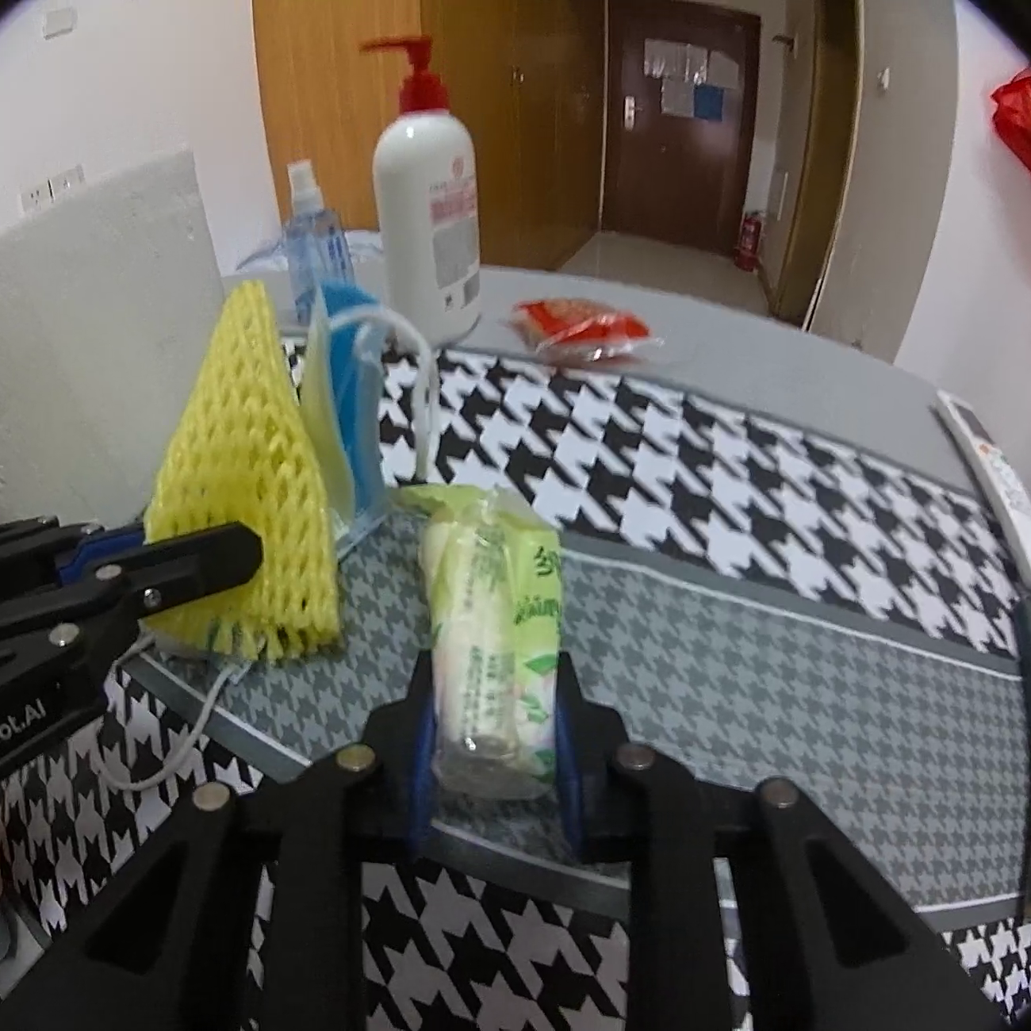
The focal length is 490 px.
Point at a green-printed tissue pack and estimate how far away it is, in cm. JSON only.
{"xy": [490, 556], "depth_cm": 11.7}
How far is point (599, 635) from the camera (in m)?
0.154
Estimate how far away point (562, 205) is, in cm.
216.1
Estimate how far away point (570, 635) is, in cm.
15.5
